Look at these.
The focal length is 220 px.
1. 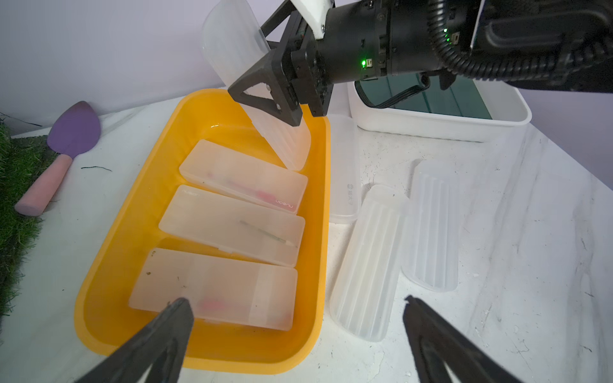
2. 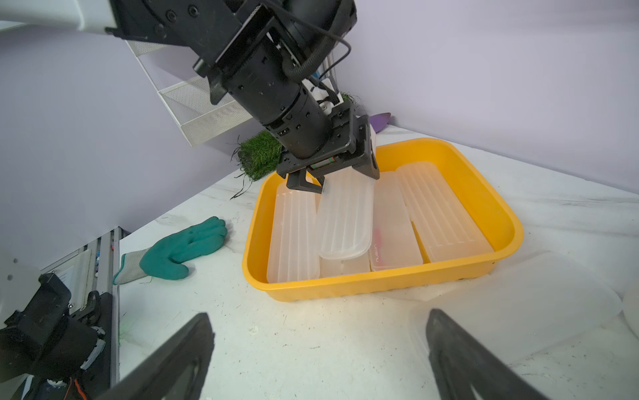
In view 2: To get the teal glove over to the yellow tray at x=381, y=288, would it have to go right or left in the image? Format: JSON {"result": "right"}
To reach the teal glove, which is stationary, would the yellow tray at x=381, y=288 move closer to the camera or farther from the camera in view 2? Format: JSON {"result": "farther"}
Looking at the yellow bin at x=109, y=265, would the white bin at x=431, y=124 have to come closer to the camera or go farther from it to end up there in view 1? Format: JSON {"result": "closer"}
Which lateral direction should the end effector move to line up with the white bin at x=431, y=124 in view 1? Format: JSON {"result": "right"}
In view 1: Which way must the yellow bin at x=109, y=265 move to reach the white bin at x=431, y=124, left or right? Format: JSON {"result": "right"}
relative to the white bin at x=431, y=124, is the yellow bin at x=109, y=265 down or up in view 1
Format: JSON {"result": "down"}
